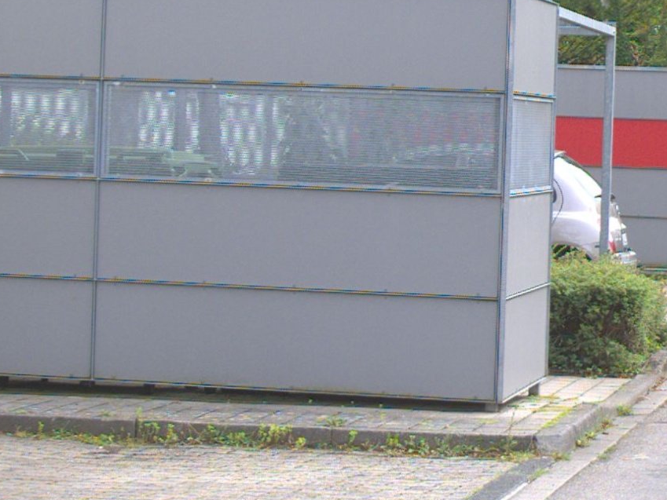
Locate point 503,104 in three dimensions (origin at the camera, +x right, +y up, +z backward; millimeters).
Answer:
(903, 769, -14229)

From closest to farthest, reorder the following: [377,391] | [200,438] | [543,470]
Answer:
[543,470] → [200,438] → [377,391]

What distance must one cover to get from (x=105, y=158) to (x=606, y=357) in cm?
419

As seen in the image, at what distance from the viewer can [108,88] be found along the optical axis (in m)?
14.7

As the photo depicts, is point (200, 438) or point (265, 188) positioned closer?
point (200, 438)

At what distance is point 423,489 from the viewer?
39.0 feet

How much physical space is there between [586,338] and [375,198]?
11.9 feet

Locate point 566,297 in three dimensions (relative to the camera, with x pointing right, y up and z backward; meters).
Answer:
(1.51, -0.30, -17.43)

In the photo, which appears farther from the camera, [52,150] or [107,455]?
[52,150]

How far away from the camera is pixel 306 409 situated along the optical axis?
14143 millimetres

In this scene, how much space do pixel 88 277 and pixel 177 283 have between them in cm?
50

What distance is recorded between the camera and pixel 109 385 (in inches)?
603

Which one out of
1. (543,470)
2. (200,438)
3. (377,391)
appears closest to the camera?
(543,470)

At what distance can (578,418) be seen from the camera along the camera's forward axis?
45.7 feet

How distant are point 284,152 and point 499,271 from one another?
4.38 ft

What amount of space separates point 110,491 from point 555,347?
14.5 ft

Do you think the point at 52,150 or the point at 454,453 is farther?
the point at 52,150

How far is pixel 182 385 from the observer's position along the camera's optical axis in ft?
50.6

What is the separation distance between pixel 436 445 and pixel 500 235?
146 centimetres

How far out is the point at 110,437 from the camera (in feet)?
44.7

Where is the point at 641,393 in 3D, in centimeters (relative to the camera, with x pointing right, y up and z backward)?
(186, -86, -1622)

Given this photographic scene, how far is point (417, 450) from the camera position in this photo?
43.4 ft

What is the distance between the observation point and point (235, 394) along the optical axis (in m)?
15.0
